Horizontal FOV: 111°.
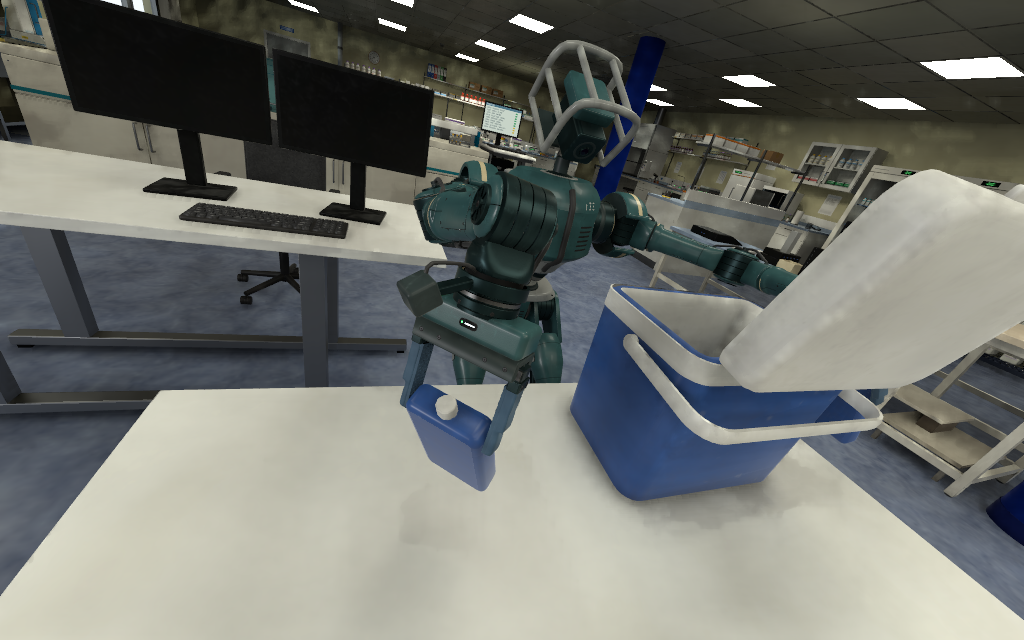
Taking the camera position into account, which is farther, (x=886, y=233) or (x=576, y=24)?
(x=576, y=24)

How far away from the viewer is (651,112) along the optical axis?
10.457 metres

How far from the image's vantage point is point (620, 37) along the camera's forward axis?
4882 mm

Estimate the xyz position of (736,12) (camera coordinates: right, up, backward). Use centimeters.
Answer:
(212.2, 290.7, -338.9)

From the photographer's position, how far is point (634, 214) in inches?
37.05

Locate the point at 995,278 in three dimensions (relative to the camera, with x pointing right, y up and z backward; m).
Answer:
(0.467, 0.040, -0.347)

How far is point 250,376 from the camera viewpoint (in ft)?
5.315

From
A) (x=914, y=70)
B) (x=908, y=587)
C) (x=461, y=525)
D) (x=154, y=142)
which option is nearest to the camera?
(x=461, y=525)

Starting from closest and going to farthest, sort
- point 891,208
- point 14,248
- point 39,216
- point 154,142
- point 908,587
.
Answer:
point 891,208 < point 908,587 < point 39,216 < point 14,248 < point 154,142

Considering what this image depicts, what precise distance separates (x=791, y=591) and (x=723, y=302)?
0.487 m

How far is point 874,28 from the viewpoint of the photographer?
3.060 m

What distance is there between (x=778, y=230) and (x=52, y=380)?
27.225ft

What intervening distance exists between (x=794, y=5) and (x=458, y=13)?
15.484 feet

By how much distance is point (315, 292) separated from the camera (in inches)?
51.23

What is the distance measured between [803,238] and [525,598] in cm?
746.8

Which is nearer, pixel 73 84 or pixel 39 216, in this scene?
pixel 39 216

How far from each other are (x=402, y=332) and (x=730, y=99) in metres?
7.852

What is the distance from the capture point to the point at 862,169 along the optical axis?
218.63 inches

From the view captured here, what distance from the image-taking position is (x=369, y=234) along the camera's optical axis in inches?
50.97

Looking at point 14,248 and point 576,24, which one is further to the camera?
point 576,24

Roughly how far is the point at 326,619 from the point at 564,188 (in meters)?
0.856

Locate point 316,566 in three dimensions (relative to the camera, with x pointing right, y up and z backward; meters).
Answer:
(-0.229, -0.288, -0.419)

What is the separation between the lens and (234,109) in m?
1.207
